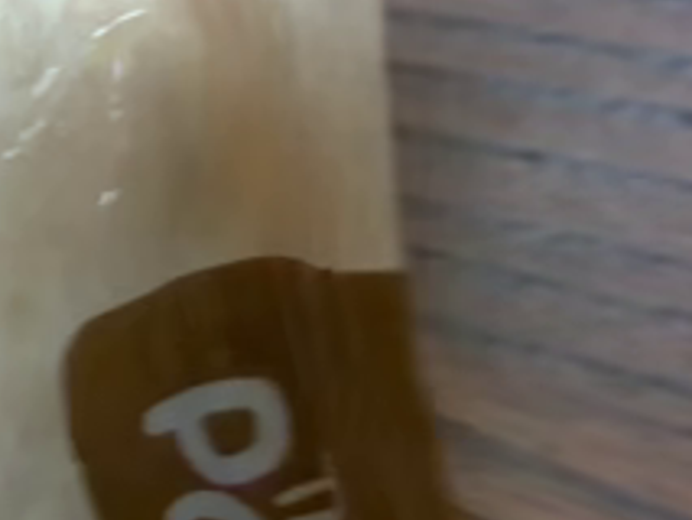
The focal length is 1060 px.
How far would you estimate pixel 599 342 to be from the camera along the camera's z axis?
13.9cm

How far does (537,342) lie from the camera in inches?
5.49

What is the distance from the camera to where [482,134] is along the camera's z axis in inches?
5.48

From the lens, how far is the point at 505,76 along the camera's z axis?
13.9 centimetres

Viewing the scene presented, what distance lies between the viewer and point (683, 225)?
139 mm

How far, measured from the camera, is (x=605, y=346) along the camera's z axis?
0.14m

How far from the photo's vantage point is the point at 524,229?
0.457ft

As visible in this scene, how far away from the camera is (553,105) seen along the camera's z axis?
13.9 centimetres

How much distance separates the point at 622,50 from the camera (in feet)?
0.46

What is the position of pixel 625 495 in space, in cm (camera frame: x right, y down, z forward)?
(3.3, 2.9, 14.0)
